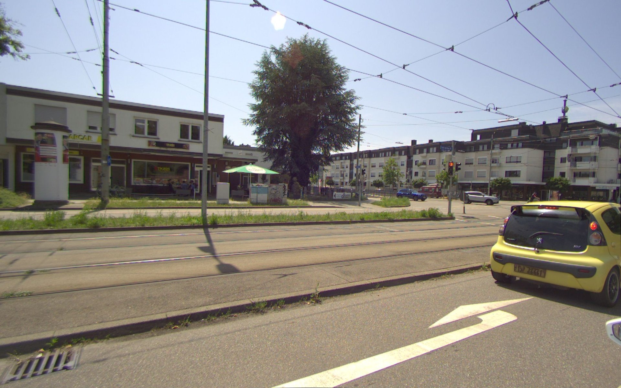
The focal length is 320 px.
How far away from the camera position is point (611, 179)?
5993 centimetres

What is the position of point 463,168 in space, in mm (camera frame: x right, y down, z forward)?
(34974, -6187, 73957)

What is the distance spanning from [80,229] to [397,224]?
1059cm

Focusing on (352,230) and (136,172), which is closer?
(352,230)

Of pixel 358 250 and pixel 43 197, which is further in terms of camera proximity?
pixel 43 197

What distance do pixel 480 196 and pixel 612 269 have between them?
3956cm

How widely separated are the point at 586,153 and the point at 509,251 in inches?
2853

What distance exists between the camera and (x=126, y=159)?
25.8m

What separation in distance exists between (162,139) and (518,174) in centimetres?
6544

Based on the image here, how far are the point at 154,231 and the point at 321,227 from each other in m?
5.16

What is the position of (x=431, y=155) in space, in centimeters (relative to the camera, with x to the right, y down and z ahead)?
(2864, -941, 7677)

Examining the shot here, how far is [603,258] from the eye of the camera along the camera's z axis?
4.39 m

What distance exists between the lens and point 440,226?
1258cm

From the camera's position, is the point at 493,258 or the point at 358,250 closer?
the point at 493,258

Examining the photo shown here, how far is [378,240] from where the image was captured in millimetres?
8911

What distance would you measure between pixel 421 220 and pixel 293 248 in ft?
30.6

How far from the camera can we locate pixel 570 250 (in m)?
4.59

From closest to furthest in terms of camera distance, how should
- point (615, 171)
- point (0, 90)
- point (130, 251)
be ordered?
point (130, 251) < point (0, 90) < point (615, 171)

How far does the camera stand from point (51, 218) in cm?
891

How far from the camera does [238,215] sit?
1172 centimetres

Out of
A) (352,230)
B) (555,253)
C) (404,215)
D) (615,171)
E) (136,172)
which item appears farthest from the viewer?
(615,171)

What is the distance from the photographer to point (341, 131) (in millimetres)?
35494

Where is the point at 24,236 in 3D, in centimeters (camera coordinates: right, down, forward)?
(-691, 92, 762)
